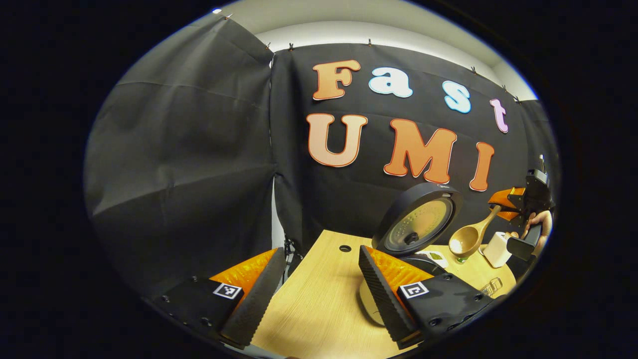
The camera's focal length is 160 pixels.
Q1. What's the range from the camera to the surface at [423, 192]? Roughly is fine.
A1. 25 centimeters.

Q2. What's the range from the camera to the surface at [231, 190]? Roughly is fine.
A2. 64 centimeters.

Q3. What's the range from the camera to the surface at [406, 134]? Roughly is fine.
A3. 65 centimeters.

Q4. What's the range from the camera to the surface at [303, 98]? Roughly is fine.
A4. 82 centimeters.

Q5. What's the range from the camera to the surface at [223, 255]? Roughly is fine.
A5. 60 centimeters.

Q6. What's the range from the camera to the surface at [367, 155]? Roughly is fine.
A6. 75 centimeters.

